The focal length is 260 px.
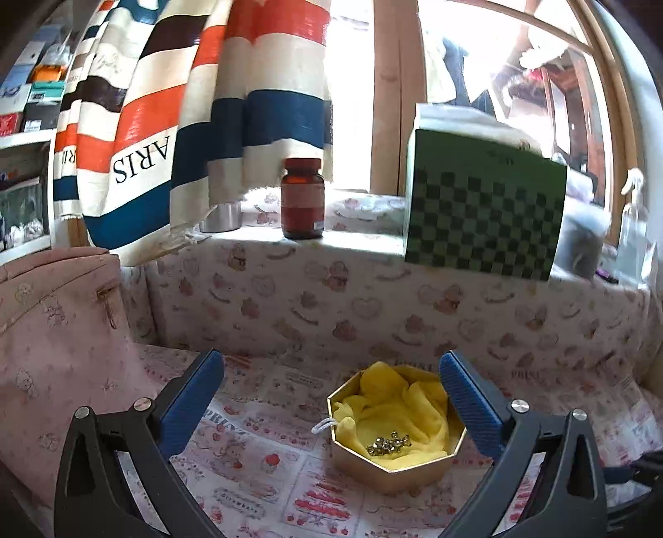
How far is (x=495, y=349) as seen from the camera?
273 millimetres

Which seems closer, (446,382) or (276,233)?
(446,382)

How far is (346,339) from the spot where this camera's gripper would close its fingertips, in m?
0.196

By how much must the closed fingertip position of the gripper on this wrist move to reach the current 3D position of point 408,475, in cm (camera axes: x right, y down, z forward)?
(5.5, 10.3, 0.0)

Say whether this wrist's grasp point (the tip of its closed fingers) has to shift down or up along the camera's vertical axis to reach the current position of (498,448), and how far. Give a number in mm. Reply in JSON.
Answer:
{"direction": "down", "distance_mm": 18}

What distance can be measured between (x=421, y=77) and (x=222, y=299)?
496mm

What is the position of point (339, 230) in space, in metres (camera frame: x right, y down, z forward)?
(0.014, -0.070, 0.382)

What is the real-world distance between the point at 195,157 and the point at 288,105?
0.372ft

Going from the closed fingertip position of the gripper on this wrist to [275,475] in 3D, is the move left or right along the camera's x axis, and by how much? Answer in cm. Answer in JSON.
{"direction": "left", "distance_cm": 4.3}

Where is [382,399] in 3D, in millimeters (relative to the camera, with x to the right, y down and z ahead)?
(52, 122, 227)

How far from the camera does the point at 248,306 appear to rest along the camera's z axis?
0.339 metres

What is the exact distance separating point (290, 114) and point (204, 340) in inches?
14.33

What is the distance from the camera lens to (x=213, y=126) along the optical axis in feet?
0.679

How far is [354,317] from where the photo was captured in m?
0.306

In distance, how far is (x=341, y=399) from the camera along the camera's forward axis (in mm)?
217

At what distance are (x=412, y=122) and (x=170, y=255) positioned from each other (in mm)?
451

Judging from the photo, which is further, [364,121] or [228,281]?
[364,121]

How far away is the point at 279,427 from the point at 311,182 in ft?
0.906

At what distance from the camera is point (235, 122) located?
214 mm

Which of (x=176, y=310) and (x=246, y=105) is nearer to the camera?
(x=246, y=105)

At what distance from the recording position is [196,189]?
23.0 centimetres

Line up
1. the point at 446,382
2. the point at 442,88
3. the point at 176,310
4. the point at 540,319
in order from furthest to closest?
1. the point at 442,88
2. the point at 176,310
3. the point at 540,319
4. the point at 446,382

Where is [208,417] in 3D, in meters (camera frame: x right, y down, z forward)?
(-0.119, 0.138, 0.201)

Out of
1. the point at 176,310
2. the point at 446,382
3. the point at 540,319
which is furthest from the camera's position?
the point at 176,310

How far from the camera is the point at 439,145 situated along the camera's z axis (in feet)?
0.637

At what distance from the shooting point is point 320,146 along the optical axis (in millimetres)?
299

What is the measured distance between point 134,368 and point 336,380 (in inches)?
8.92
